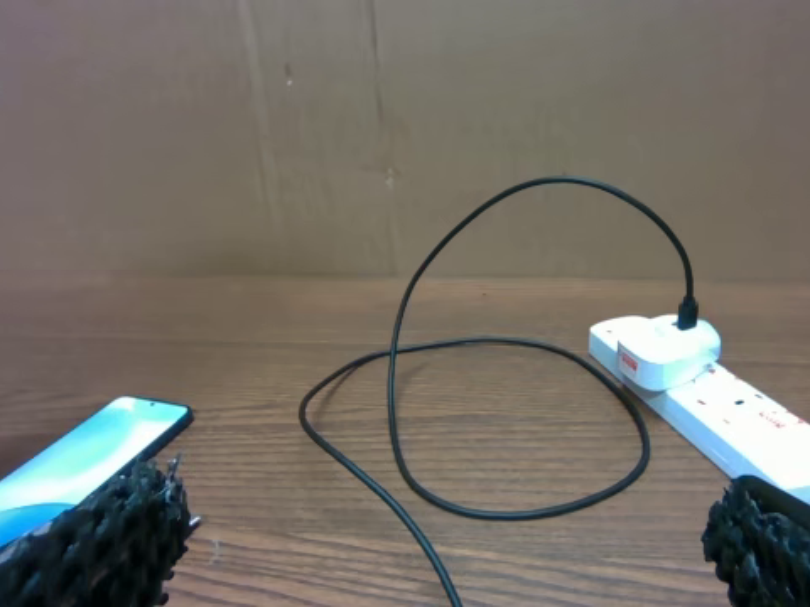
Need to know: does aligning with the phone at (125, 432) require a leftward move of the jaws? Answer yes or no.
yes
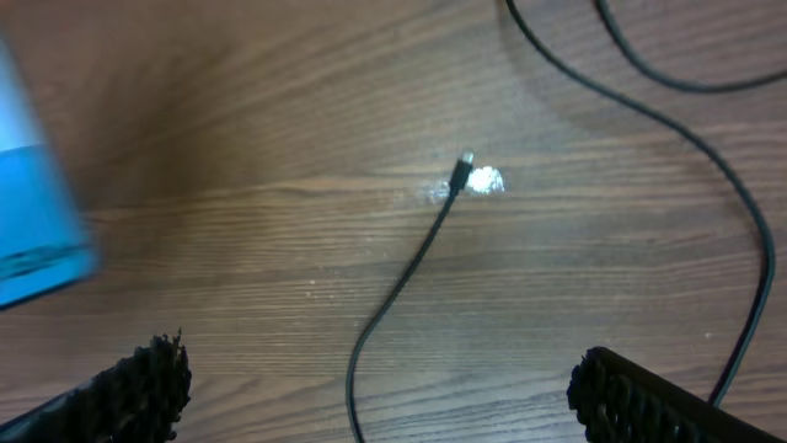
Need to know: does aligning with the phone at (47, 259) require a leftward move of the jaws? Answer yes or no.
yes
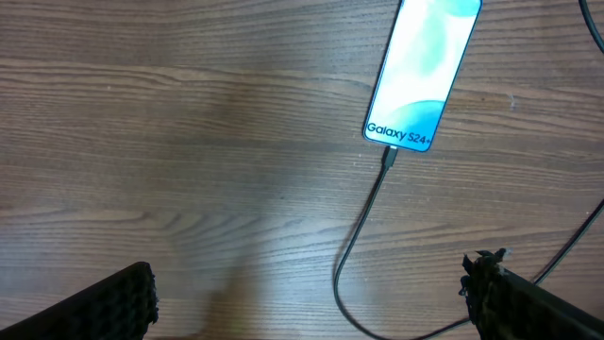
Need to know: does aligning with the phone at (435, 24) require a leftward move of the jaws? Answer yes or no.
no
